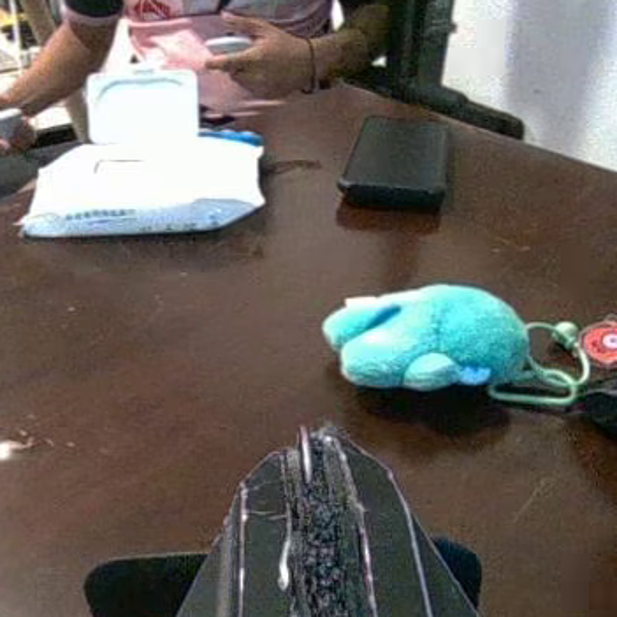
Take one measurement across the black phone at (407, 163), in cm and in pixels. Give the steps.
True span ≈ 7.1 cm
Opposite edges: (348, 160), (444, 165)
Span in pixels = √((444 − 348)² + (165 − 160)²) = 96 px
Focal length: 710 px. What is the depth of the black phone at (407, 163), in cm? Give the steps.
Distance from the camera = focal length × true span / span in pixels = 710 × 7.1 / 96 = 52.5 cm
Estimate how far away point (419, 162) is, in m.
0.533
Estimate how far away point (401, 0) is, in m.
0.963
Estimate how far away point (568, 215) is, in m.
0.493
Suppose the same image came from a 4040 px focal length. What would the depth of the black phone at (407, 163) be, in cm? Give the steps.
Distance from the camera = focal length × true span / span in pixels = 4040 × 7.1 / 96 = 298.8 cm
